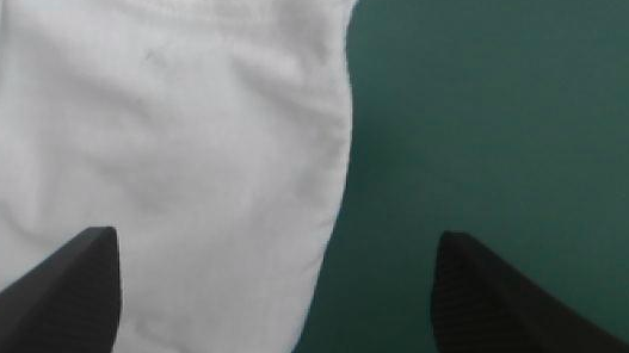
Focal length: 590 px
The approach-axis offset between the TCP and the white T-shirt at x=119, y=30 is 7.8 centimetres.
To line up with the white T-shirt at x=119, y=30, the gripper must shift left.
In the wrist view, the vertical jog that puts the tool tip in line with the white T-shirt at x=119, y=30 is 3.4 centimetres up.
